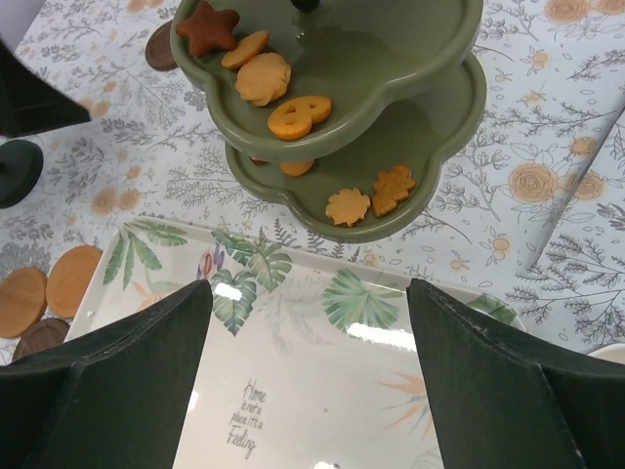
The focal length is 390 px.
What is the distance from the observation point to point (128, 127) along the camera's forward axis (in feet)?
1.733

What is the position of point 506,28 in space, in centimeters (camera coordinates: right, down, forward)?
(20.6, -22.3, 40.4)

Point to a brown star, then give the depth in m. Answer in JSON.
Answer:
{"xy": [207, 28], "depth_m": 0.302}

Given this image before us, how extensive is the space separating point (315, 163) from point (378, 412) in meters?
0.250

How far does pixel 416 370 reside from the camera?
1.050ft

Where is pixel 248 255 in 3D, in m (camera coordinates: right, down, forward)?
(-0.067, 0.017, 0.400)

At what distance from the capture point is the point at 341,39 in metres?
0.283

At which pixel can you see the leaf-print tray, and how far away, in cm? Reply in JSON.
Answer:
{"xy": [321, 410], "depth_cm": 33.1}

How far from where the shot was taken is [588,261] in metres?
0.312

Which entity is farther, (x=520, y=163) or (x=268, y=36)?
(x=520, y=163)

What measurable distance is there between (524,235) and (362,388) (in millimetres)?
193

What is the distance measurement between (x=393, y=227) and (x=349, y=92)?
140 mm

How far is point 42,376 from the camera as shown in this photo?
5.7 centimetres

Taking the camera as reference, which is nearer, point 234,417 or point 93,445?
point 93,445

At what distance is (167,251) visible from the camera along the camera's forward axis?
43.5 centimetres

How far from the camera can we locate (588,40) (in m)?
0.373

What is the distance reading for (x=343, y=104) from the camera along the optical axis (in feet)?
0.864

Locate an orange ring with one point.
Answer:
(297,115)

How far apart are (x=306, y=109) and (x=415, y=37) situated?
0.095 m

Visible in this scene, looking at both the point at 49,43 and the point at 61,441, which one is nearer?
the point at 61,441
